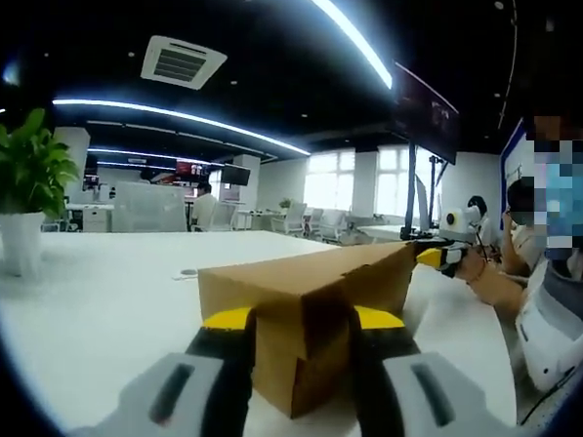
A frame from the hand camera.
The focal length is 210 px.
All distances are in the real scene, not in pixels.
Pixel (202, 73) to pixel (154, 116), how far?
220 cm
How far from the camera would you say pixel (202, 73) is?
188 cm
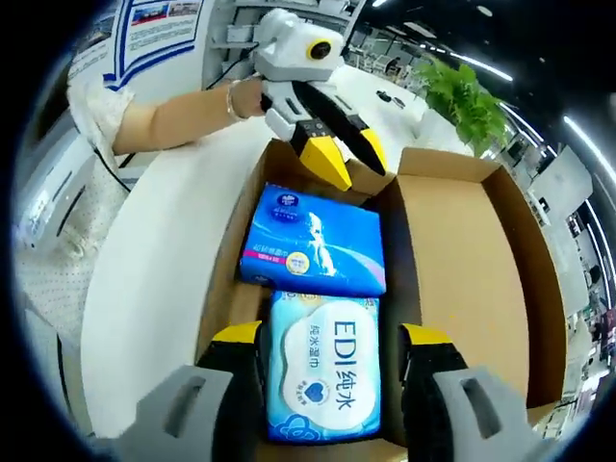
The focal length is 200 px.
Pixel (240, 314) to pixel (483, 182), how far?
34 cm
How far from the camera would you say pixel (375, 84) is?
96 cm
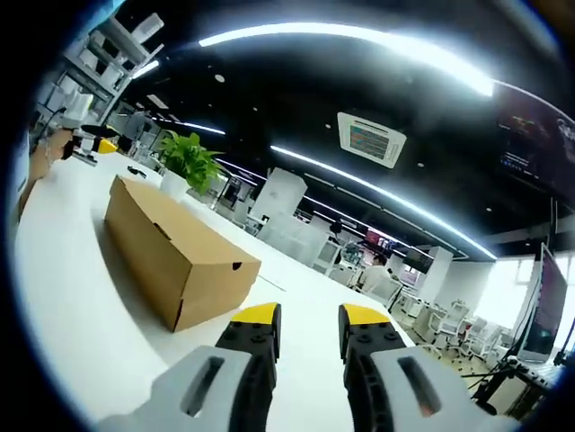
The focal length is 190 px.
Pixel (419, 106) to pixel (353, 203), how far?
356 cm
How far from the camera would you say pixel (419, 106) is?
153 cm
